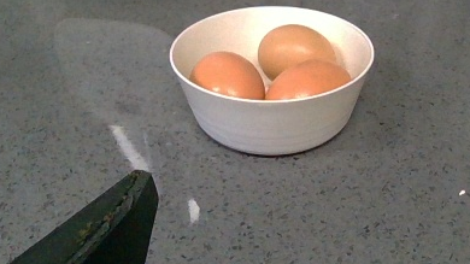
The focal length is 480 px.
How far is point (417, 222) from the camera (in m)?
0.232
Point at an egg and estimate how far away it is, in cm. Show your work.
Location: (225, 72)
Edge pixels: (197, 63), (265, 85)
Span in pixels = √((265 - 197)² + (85 - 63)²) = 71 px
Actual span ≈ 4.2 cm
Depth = focal length × actual span / span in pixels = 480 × 4.2 / 71 = 28.4 cm
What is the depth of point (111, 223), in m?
0.081
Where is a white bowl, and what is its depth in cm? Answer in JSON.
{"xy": [258, 127], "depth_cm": 25.0}
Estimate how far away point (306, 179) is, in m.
0.258
